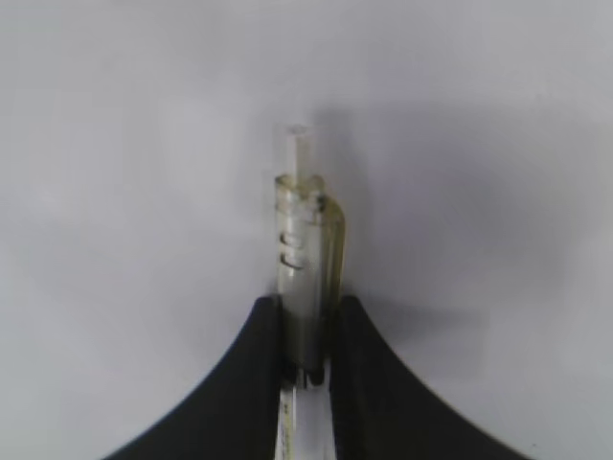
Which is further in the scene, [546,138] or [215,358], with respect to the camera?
[215,358]

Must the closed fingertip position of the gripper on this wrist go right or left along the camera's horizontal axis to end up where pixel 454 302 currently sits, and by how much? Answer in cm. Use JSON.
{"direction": "right", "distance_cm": 3.7}

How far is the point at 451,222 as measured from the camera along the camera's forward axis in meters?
0.110

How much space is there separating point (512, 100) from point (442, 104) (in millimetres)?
14

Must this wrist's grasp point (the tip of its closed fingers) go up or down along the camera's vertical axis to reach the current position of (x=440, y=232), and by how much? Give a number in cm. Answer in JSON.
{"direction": "up", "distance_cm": 2.1}

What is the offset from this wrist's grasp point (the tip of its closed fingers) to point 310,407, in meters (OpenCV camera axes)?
(0.002, 0.026, 0.003)

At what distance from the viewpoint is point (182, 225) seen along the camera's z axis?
11.6cm

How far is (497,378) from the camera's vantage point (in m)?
0.123

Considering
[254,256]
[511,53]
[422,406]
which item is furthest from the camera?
[254,256]

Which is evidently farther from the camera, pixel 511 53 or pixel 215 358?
pixel 215 358

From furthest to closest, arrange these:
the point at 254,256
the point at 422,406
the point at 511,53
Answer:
the point at 254,256, the point at 511,53, the point at 422,406

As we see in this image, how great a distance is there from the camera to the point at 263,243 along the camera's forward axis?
0.116 m

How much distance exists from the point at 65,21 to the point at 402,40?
0.072 m

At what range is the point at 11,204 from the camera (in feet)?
0.390

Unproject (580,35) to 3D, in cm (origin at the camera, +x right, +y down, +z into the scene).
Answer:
(5.4, -3.5, 9.3)

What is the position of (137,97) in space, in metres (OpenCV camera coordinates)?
(-0.038, -0.026, 0.106)

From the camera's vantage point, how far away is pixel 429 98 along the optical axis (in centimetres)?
10.0

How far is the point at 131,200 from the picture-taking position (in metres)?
0.115

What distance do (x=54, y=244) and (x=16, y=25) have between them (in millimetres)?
53

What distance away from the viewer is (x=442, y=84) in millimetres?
99

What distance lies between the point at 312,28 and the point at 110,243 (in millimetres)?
72

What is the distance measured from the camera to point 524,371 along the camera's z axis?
122 millimetres

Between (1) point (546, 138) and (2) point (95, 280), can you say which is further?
(2) point (95, 280)

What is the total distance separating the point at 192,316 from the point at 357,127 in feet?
0.217

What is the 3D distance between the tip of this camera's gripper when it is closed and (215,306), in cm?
2.4

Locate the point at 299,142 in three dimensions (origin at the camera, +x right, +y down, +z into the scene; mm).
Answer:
(-2, -16, 106)

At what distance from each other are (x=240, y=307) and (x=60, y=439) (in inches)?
3.07
